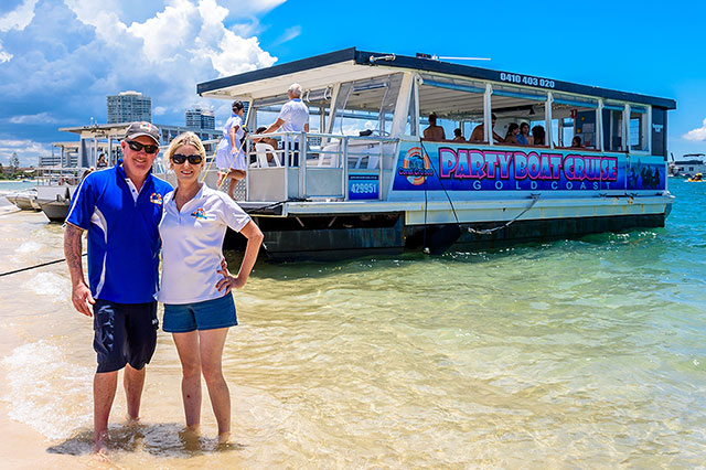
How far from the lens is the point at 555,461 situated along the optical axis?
351 centimetres

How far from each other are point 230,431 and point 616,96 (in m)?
13.1

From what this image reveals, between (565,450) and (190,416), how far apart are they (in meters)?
2.24

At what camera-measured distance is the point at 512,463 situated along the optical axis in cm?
348

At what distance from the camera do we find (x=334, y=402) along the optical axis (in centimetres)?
431

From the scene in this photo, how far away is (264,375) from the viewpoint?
15.9 feet

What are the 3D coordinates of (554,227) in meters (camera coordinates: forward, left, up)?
(12.81, -4.23, 0.15)

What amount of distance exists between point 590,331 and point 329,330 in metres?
2.63

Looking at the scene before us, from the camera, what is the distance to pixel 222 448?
136 inches

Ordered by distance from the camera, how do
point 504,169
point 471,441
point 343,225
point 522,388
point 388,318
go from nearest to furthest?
point 471,441 → point 522,388 → point 388,318 → point 343,225 → point 504,169

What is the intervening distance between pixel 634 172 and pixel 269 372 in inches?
501

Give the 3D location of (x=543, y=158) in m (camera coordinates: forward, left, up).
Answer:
(12.48, -3.89, 1.57)

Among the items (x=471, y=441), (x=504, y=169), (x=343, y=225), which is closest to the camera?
(x=471, y=441)

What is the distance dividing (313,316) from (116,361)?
353cm

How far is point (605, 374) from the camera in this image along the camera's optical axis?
493 centimetres

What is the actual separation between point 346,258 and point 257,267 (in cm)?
142

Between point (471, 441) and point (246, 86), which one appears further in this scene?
point (246, 86)

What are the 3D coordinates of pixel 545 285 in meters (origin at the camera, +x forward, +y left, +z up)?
(8.55, -2.70, -0.70)

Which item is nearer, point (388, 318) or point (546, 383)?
point (546, 383)

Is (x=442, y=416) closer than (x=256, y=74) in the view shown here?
Yes

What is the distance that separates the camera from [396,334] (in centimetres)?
598

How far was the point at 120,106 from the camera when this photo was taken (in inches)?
2036

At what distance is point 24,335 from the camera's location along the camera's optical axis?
18.9 ft
